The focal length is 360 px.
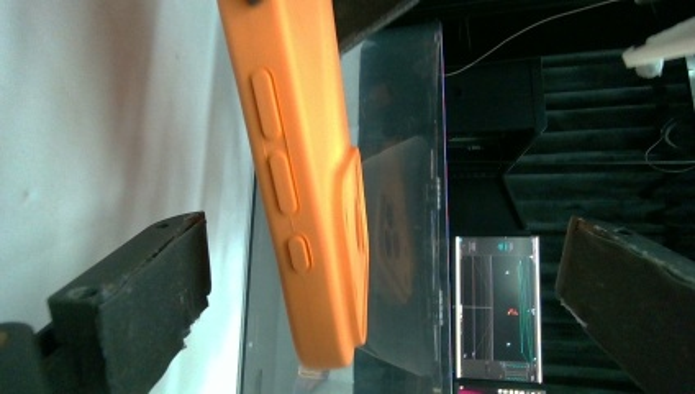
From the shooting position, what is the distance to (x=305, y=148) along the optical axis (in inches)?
2.47

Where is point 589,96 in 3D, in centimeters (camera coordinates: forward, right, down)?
(187.9, 128.5, -53.5)

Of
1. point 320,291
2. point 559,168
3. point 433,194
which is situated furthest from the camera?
point 559,168

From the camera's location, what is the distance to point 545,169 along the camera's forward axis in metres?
1.891

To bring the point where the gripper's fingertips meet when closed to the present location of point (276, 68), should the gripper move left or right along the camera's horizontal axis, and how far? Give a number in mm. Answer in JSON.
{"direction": "left", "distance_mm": 20}

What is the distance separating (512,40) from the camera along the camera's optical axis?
4.232 ft

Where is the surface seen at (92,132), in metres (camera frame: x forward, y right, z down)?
(0.100, -0.072, -0.018)

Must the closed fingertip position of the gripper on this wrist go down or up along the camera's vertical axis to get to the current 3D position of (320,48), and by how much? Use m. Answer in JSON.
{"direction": "up", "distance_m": 0.036}

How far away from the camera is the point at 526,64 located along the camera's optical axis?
1304mm

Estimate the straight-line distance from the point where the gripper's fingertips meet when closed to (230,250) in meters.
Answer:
0.086

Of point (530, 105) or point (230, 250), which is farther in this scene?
point (530, 105)

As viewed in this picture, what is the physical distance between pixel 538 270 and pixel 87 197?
1555mm

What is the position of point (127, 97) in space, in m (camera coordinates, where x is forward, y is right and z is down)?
(0.112, -0.070, -0.031)

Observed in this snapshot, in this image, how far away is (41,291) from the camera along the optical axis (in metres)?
0.086

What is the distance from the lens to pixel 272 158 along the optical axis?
0.198 feet

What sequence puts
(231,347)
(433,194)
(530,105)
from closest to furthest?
(231,347) → (433,194) → (530,105)

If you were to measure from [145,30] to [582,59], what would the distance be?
2.318 meters

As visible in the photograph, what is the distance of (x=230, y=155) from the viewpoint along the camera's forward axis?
0.169m

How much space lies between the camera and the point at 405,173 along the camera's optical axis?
1.110 ft

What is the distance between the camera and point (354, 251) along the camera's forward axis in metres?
0.072

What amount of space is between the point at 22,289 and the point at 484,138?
65.63 inches

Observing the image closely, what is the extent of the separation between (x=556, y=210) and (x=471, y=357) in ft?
3.104

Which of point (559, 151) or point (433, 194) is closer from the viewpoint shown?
point (433, 194)

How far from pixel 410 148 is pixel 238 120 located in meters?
0.189

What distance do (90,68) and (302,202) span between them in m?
0.082

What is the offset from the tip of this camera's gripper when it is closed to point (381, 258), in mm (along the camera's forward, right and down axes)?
(242, 25, 55)

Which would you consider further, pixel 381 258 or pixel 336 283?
pixel 381 258
